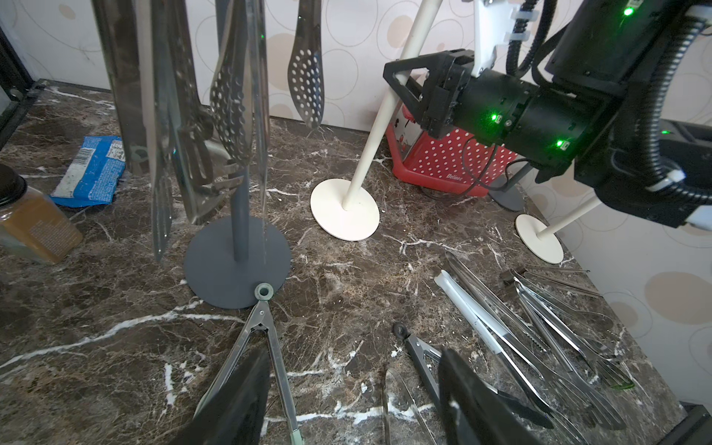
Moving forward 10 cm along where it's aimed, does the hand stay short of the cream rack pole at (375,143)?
yes
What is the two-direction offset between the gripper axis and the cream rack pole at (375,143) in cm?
right 3.3, up 1.9
